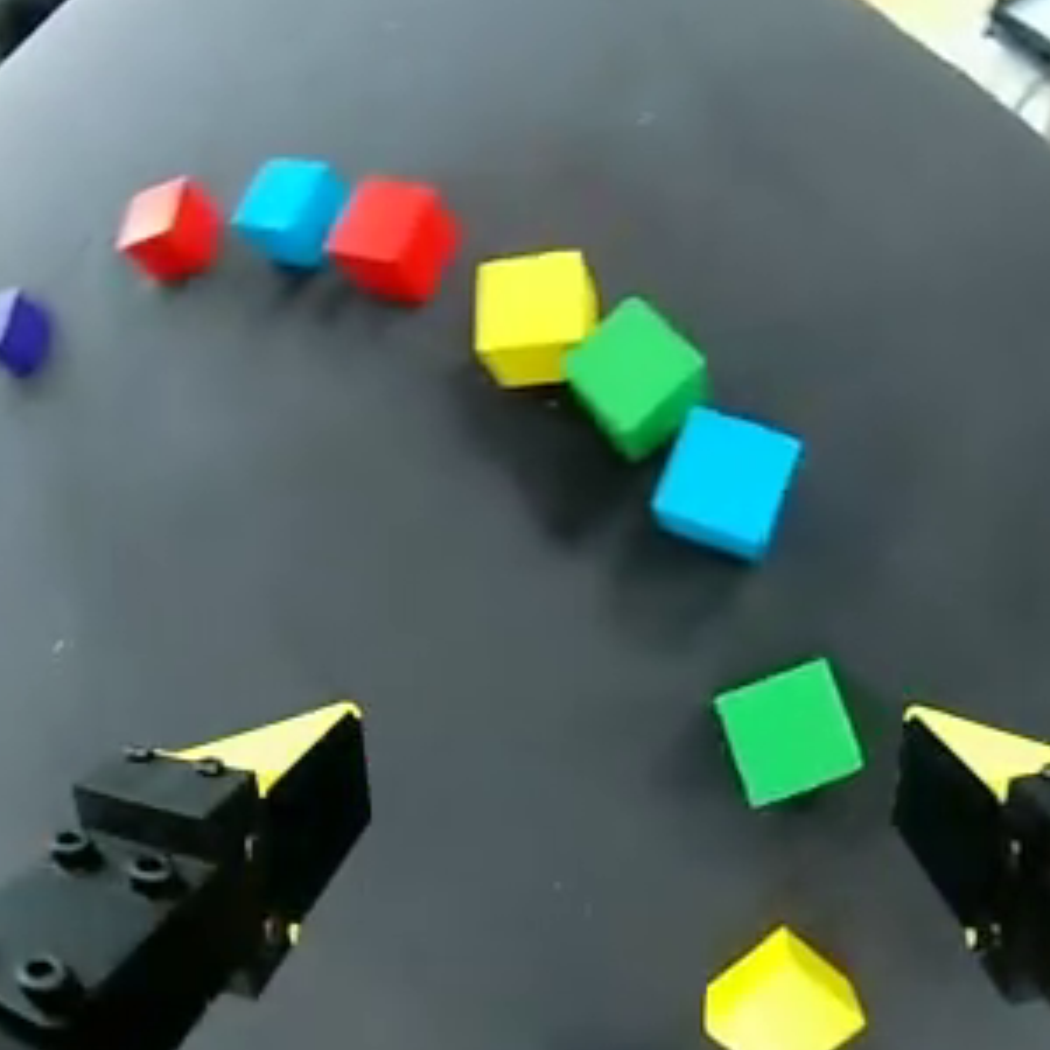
Tell me how wide the yellow cube at x=537, y=295 is.
around 3.5cm
Planning a pinch grasp: is the blue cube at x=729, y=467 narrower than the 6cm finger gap?
yes
What distance separates the blue cube at x=729, y=467 from the green cube at x=785, y=722?
around 6.7cm
Does the green cube at x=785, y=722 or the yellow cube at x=537, y=295 sit farther from the camera?
the yellow cube
